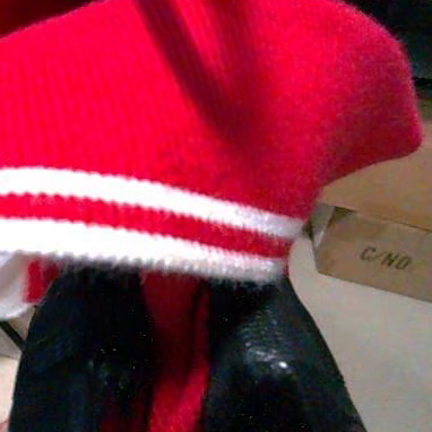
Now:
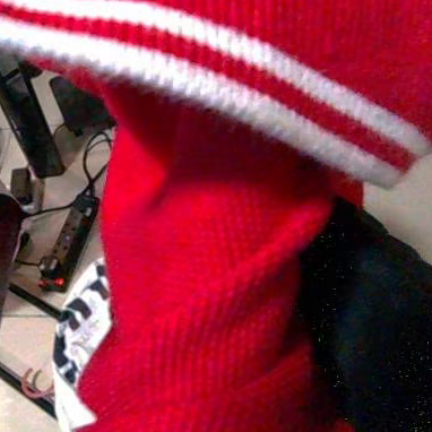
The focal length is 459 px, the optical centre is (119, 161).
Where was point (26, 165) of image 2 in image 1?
hidden
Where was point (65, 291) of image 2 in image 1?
hidden
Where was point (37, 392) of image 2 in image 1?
out of view
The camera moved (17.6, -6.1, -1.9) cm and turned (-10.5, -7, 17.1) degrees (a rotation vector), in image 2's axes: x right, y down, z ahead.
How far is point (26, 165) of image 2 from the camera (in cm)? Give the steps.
In image 1: hidden, so can't triangulate
Estimated depth ≈ 95.4 cm
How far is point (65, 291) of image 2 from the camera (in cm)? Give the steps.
In image 1: hidden, so can't triangulate
Estimated depth ≈ 84.2 cm
